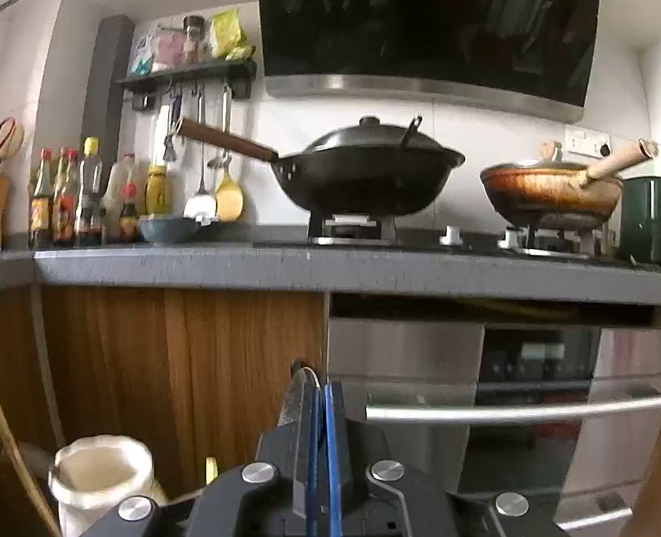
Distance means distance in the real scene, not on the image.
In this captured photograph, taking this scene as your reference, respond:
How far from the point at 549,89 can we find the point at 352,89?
544mm

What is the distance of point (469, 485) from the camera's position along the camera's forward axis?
1.601ft

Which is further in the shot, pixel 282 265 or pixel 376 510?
pixel 282 265

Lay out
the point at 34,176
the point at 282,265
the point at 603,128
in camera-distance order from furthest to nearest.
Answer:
1. the point at 603,128
2. the point at 34,176
3. the point at 282,265

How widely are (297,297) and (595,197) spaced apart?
1.869 feet

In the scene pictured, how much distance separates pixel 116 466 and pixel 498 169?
29.64 inches

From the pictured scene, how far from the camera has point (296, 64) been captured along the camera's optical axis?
0.913m

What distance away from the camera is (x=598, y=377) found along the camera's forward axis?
0.462 metres

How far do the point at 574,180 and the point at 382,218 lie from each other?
0.366m

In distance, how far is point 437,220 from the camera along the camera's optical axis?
102.8 centimetres

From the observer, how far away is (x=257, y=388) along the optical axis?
49.5 centimetres

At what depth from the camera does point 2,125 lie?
2.303 ft

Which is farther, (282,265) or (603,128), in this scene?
(603,128)

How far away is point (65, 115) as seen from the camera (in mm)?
872

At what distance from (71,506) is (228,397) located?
323 millimetres

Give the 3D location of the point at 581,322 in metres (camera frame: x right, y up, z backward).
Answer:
(0.362, -0.070, -0.478)

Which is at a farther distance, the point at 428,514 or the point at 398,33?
the point at 398,33

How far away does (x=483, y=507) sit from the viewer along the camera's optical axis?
65mm

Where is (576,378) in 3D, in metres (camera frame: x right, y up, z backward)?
(0.354, -0.149, -0.465)

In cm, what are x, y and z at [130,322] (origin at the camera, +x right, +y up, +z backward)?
(-28.2, -7.2, -50.0)

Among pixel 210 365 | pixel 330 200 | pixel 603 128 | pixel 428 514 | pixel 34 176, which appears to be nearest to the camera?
pixel 428 514

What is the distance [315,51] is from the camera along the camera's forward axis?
0.887m

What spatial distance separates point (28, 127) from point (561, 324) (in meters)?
1.227
